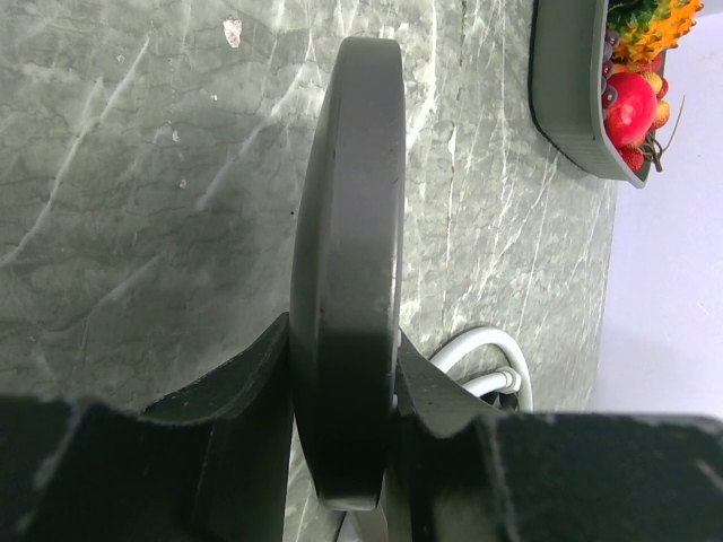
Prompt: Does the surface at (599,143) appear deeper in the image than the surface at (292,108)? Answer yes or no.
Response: Yes.

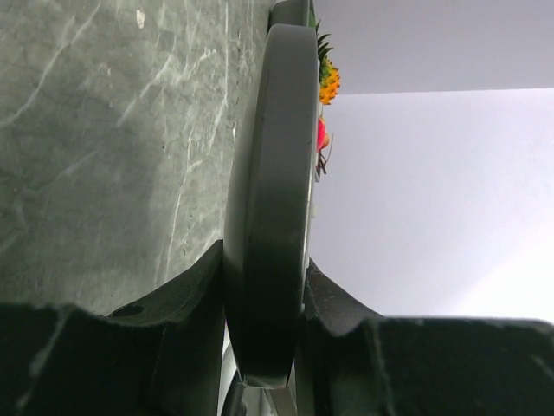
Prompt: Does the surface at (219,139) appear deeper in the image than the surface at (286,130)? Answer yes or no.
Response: Yes.

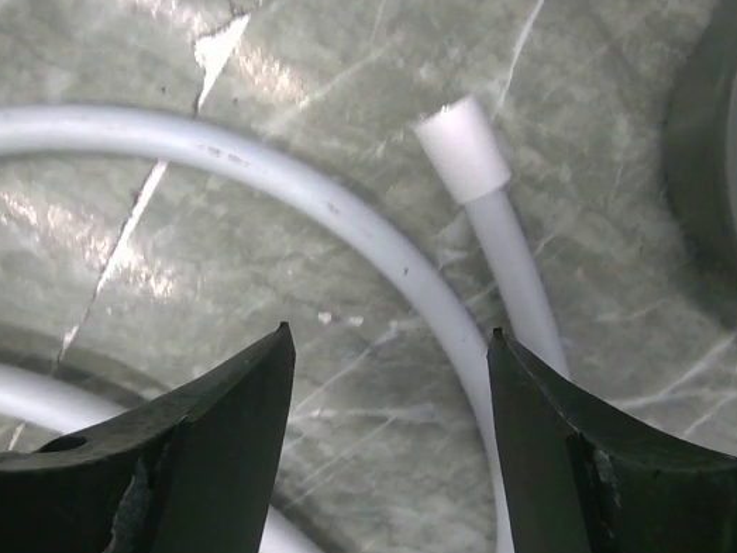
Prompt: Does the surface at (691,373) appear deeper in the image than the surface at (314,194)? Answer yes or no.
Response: Yes.

